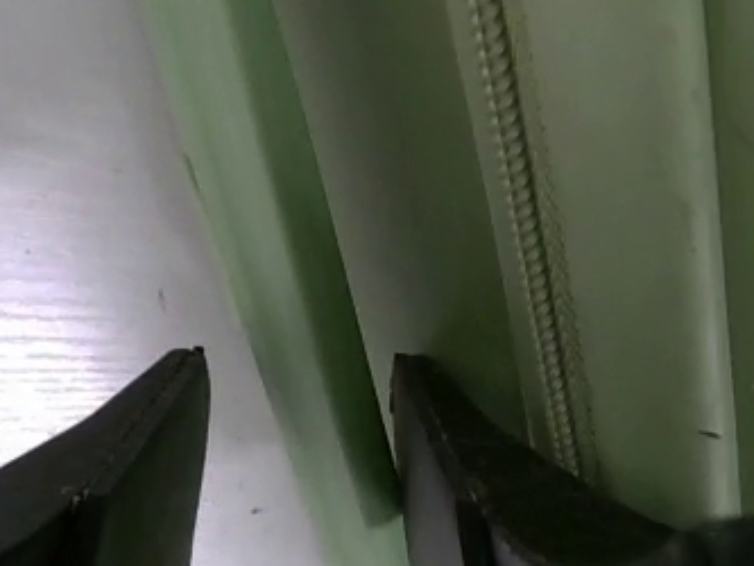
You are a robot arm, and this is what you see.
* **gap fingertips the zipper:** 5.6 cm
